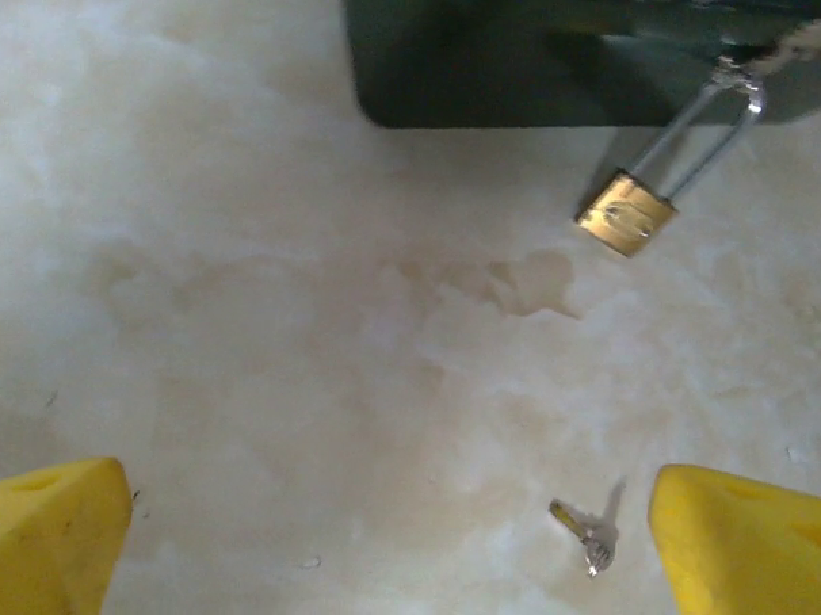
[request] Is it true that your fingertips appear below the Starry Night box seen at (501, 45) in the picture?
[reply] yes
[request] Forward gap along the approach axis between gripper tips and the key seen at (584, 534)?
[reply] 0.074 m
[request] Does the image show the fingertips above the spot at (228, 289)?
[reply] no
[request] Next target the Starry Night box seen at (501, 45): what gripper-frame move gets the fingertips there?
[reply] right by 0.030 m / up by 0.070 m / forward by 0.089 m
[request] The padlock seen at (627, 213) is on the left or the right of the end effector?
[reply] right
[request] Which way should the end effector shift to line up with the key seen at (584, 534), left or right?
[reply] right
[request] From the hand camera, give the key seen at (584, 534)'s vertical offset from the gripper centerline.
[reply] down by 0.101 m
